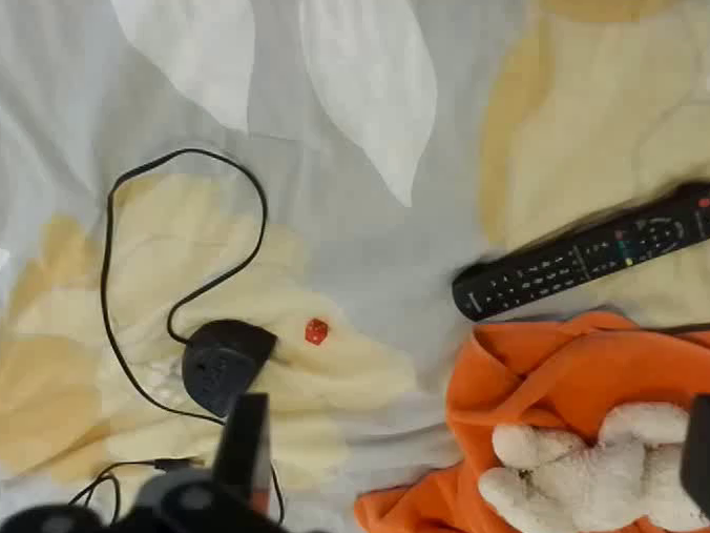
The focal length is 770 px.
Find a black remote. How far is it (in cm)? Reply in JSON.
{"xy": [677, 221], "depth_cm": 58.0}
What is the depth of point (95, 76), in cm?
59.2
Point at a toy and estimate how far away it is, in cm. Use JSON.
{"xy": [565, 489], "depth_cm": 65.1}
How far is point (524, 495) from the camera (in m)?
0.658
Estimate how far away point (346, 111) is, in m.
0.583
